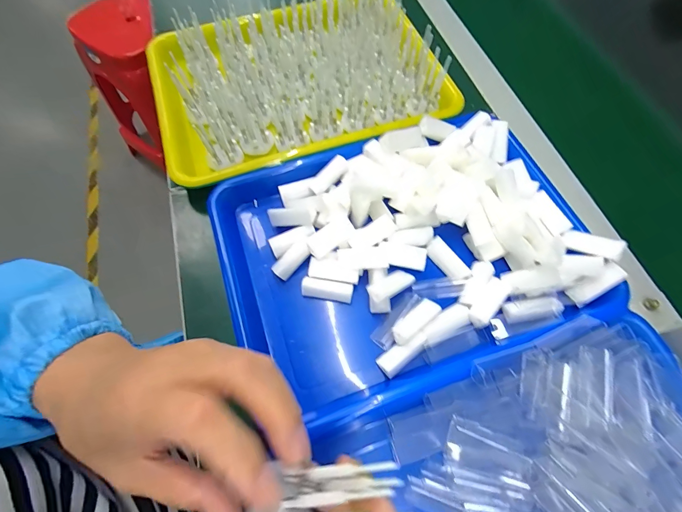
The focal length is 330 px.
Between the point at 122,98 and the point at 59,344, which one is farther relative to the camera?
the point at 122,98

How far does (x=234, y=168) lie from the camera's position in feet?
1.12

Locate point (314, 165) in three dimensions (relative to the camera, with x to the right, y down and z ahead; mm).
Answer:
(-28, -95, 350)

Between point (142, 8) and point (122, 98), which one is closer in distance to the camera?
point (142, 8)

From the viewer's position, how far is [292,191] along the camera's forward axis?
13.67 inches

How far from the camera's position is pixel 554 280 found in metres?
0.29

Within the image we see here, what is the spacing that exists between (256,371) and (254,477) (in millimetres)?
41

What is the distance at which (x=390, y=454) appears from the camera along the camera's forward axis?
0.835ft

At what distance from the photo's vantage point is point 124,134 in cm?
113.3

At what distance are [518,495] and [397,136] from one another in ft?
1.01

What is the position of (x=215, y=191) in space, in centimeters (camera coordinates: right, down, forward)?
(-12.6, -6.5, 33.7)

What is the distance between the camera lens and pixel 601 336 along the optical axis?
259 mm

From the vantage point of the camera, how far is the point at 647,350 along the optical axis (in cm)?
26.1

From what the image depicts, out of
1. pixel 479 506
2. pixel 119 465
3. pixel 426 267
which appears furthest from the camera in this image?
pixel 426 267

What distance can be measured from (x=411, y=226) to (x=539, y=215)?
0.391 feet

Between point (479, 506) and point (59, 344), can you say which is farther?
point (479, 506)

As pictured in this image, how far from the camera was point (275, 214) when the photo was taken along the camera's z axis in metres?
0.33

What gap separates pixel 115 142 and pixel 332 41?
1201mm

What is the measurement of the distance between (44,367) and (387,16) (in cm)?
48.0

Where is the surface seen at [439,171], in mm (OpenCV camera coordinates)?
(94, -81, 320)

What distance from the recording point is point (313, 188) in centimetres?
34.6

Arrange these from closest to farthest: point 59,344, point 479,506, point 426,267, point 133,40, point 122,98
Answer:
point 59,344 < point 479,506 < point 426,267 < point 133,40 < point 122,98

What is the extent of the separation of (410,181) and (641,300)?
0.24m
